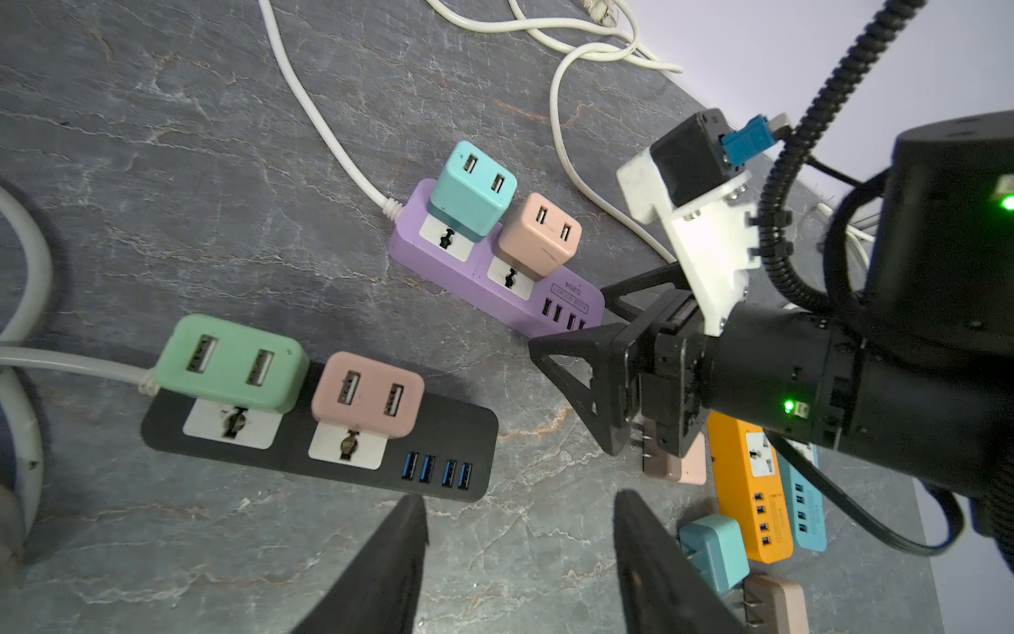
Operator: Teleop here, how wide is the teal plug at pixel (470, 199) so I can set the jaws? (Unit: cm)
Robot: 3.9 cm
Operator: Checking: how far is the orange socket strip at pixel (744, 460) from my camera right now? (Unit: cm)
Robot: 30.6 cm
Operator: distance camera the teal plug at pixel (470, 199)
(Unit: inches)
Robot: 8.1 in
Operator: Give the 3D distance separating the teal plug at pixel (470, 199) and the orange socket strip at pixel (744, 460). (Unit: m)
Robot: 0.304 m
